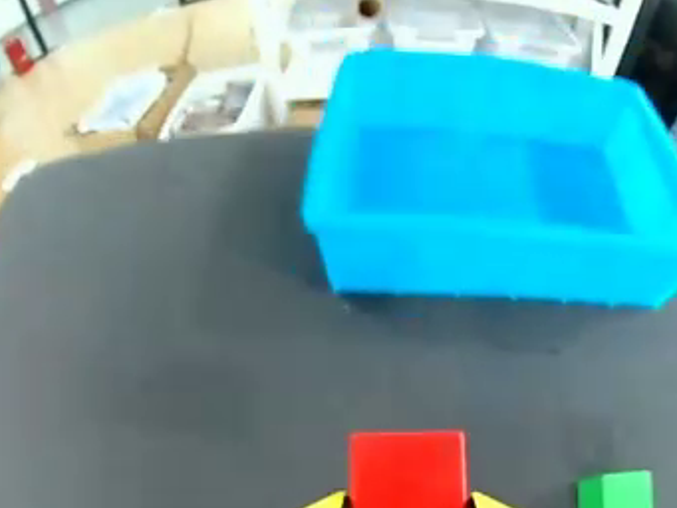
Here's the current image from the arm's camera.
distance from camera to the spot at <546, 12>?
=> It's roughly 49.4 inches from the lens.
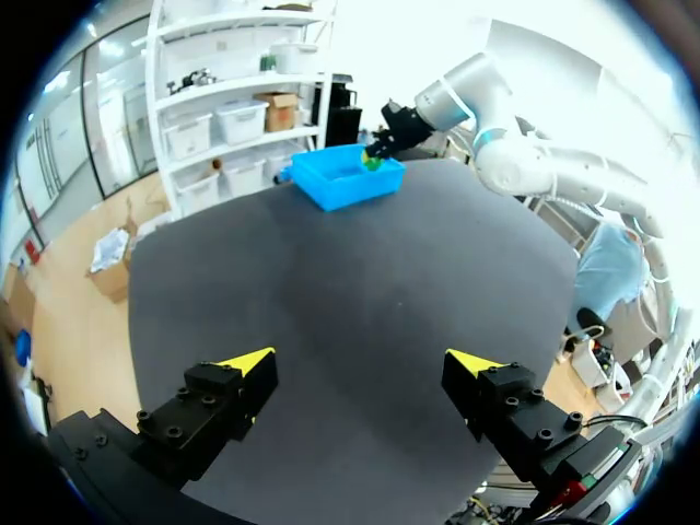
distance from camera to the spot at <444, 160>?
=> It's roughly 33.6 inches from the lens.
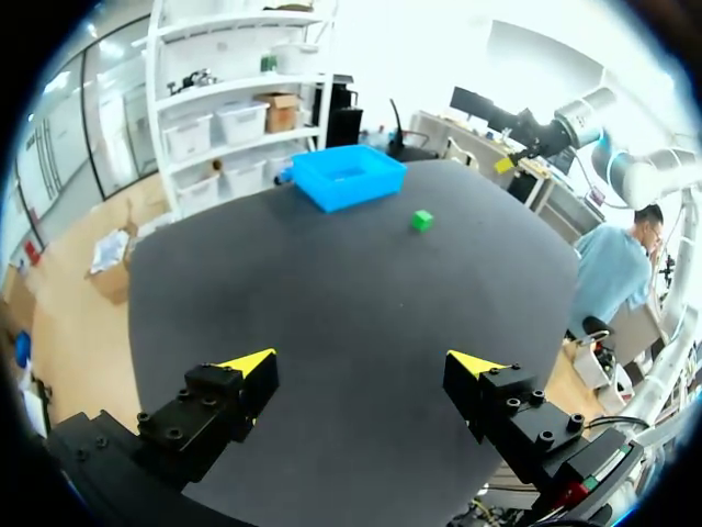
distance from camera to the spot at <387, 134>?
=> It's roughly 86.6 inches from the lens.
